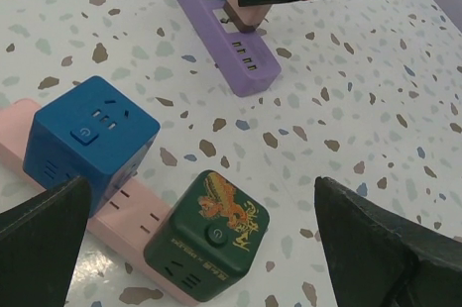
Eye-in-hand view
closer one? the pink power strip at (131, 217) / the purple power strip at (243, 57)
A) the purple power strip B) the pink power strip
B
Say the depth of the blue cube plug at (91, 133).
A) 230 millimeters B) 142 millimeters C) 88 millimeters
A
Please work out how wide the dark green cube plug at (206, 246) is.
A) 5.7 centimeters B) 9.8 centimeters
A
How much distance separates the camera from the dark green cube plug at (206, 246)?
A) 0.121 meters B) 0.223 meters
B
